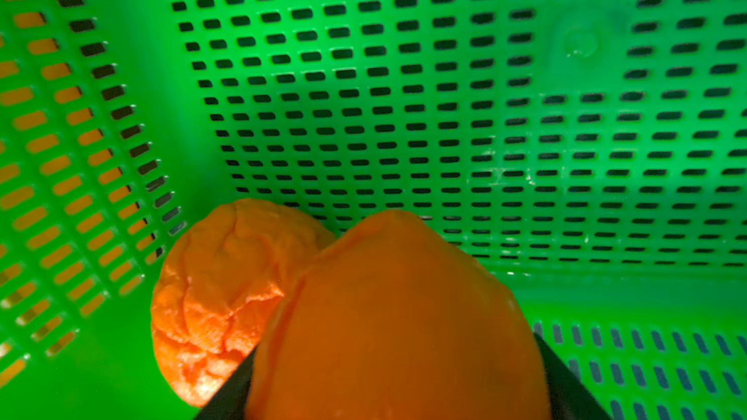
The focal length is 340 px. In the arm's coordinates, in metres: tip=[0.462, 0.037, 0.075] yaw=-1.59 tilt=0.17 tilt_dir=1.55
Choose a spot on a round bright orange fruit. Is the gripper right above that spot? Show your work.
Round bright orange fruit: pixel (394, 356)
Spot straight below the gripper: (418, 214)
Error right in the image ≈ 0.002 m
Error up in the image ≈ 0.028 m (as if seen from straight overhead; perspective puts the point's pixel below the landing spot)
Image right, in the arm's axes = (cos(yaw), sin(yaw)) = (cos(-1.59), sin(-1.59)) = (-0.019, -1.000)
Image up, in the arm's axes = (-sin(yaw), cos(yaw)) = (1.000, -0.019)
Move = error right · image right + error up · image up = 0.002 · (-0.019, -1.000) + 0.028 · (1.000, -0.019) = (0.028, -0.003) m
Goal = tip + move = (0.462, 0.037) + (0.028, -0.003) = (0.490, 0.034) m
Length of the move = √(0.028² + (-0.003)²) = 0.028 m
Lined up (within 0.02 m)? 0.028 ≥ 0.02, so no
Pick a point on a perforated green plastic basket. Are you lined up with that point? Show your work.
Perforated green plastic basket: pixel (483, 62)
Spot straight below the gripper: (418, 214)
Error right in the image ≈ 0.021 m
Error up in the image ≈ 0.063 m
Image right, in the arm's axes = (cos(yaw), sin(yaw)) = (cos(-1.59), sin(-1.59)) = (-0.019, -1.000)
Image up, in the arm's axes = (-sin(yaw), cos(yaw)) = (1.000, -0.019)
Move = error right · image right + error up · image up = 0.021 · (-0.019, -1.000) + 0.063 · (1.000, -0.019) = (0.063, -0.022) m
Goal = tip + move = (0.462, 0.037) + (0.063, -0.022) = (0.525, 0.015) m
Length of the move = √(0.063² + (-0.022)²) = 0.067 m
Lined up (within 0.02 m)? 0.067 ≥ 0.02, so no
